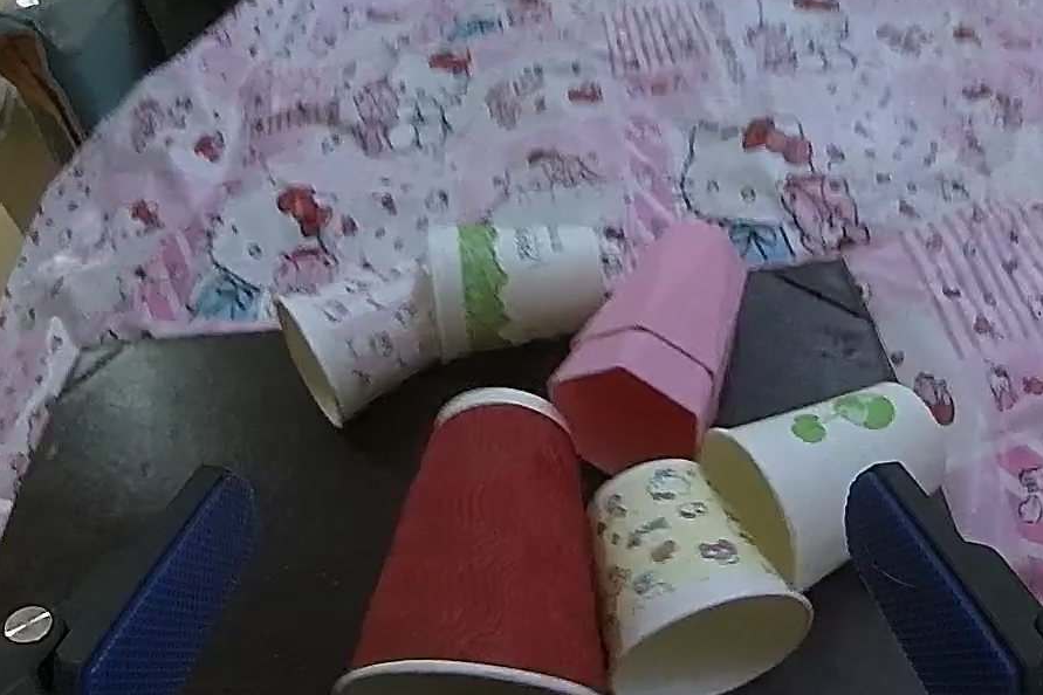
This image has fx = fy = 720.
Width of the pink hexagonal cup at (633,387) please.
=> 60mm
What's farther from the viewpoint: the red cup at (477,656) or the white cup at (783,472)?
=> the white cup
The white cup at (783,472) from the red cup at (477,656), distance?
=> 113mm
